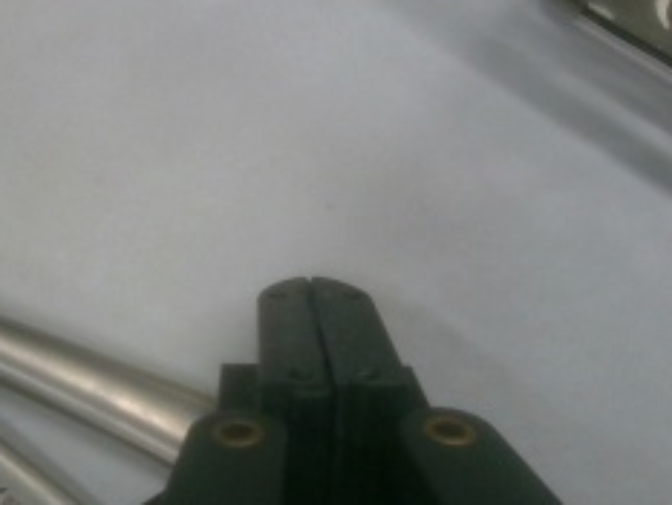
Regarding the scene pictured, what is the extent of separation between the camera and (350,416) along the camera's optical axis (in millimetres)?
76

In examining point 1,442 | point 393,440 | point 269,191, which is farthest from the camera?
point 269,191

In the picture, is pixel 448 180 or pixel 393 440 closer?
pixel 393 440

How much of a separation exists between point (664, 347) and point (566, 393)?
0.020m

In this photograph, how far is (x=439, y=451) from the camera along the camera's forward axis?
6.8 cm

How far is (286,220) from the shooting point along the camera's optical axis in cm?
12.3

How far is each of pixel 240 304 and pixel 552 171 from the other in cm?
6.7

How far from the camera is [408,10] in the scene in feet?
0.473

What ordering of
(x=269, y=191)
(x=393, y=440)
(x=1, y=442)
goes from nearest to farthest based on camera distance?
(x=393, y=440)
(x=1, y=442)
(x=269, y=191)

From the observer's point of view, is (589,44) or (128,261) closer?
(128,261)

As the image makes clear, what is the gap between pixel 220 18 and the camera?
14.1 cm

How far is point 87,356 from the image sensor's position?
106 millimetres

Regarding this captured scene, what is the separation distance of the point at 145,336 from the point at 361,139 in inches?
2.31

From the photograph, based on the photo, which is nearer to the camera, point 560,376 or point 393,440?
point 393,440

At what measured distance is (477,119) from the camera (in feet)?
0.441

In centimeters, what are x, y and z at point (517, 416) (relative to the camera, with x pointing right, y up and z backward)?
(3.1, -2.9, -11.2)

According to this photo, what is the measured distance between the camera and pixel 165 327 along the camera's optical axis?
11.4 cm

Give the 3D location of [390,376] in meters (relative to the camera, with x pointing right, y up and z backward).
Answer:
(0.006, -0.015, -0.078)

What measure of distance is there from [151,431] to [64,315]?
0.129 feet

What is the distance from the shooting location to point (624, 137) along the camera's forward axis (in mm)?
135

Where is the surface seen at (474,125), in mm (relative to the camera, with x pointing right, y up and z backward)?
(27, 26, -134)

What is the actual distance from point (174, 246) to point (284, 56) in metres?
0.049

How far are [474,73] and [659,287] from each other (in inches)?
2.19
